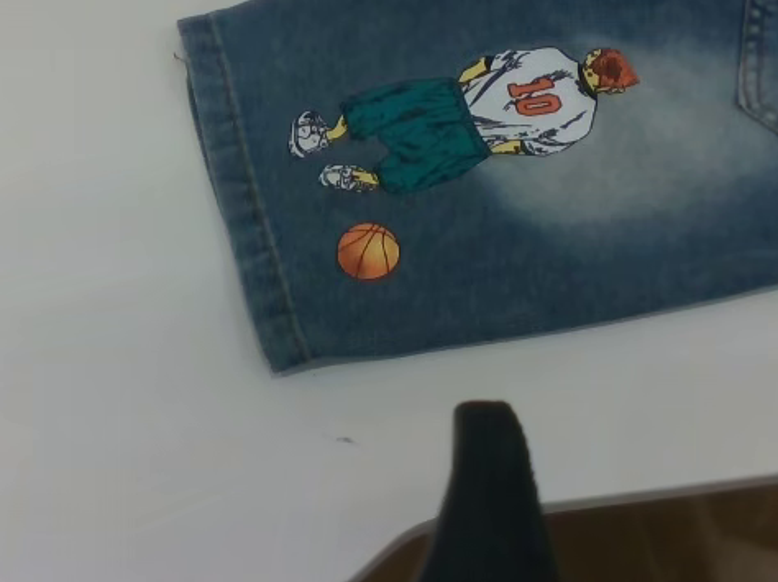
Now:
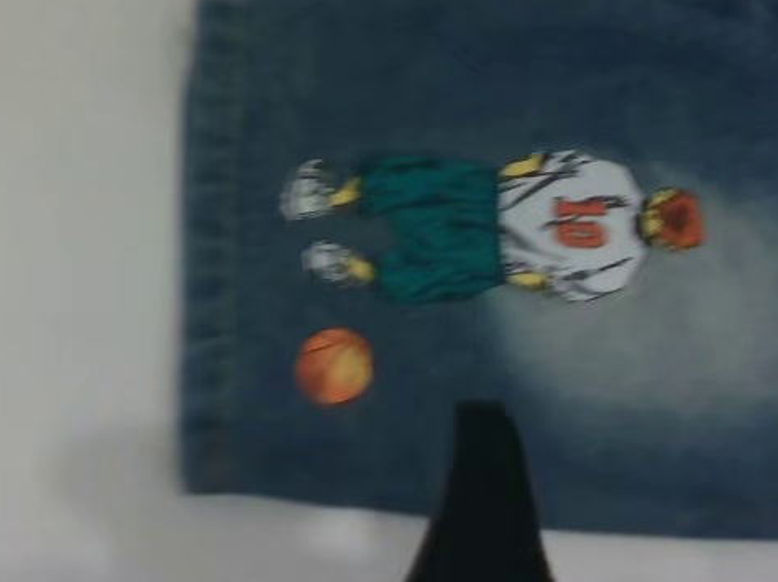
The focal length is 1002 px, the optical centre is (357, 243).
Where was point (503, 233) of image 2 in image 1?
[475, 121]
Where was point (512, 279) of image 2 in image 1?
[495, 150]
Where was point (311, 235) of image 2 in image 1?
[318, 163]
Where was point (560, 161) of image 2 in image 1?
[503, 59]
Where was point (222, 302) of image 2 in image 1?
[261, 229]
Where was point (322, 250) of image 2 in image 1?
[330, 171]
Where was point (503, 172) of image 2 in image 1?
[460, 80]
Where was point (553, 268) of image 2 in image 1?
[525, 133]
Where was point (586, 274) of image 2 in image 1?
[553, 131]
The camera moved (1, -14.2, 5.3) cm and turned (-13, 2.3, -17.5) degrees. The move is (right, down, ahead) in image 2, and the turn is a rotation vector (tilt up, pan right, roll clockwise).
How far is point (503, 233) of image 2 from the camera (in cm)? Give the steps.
Match in image 1: (475, 121)
Lens distortion: small
Corrected for the turn = (475, 121) rotated by (13, -2.3, 17.5) degrees = (508, -78)
Disparity in y = -78 - 233 = -311 px
Pixels from centre = -78 - 243 = -321 px
Depth = (focal length * move down - pixels from centre * move ahead) / disparity = (1002 * (-14.2) - (-321) * 5.3) / (-311) = (-14228.4 - (-1701.3)) / (-311) = -12527.1 / (-311) = 40.3 cm
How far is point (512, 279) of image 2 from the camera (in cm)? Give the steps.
Match in image 1: (495, 150)
Lens distortion: small
Corrected for the turn = (495, 150) rotated by (13, -2.3, 17.5) degrees = (518, -41)
Disparity in y = -41 - 279 = -320 px
Pixels from centre = -41 - 243 = -284 px
Depth = (focal length * move down - pixels from centre * move ahead) / disparity = (1002 * (-14.2) - (-284) * 5.3) / (-320) = (-14228.4 - (-1505.2)) / (-320) = -12723.2 / (-320) = 39.8 cm
